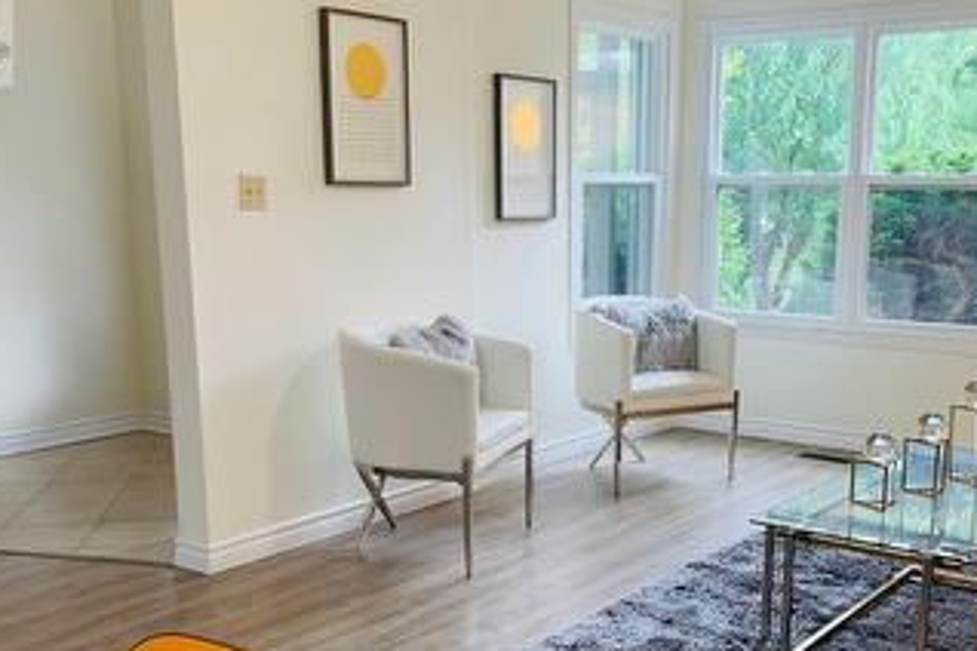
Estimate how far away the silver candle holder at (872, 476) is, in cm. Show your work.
Opposite edges: (880, 431), (868, 509)
Physical span ~ 22.2 cm
Span in pixels = sqrt((880 - 868)**2 + (509 - 431)**2) = 79 px
Focal length ~ 1180 px
Distance = focal length * physical span / span in pixels = 1180 * 22.2 / 79 = 331.6 cm
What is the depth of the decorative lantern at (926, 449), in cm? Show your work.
Opposite edges: (927, 412), (922, 495)
Physical span ~ 24.7 cm
Span in pixels = sqrt((927 - 922)**2 + (495 - 412)**2) = 83 px
Distance = focal length * physical span / span in pixels = 1180 * 24.7 / 83 = 351.2 cm
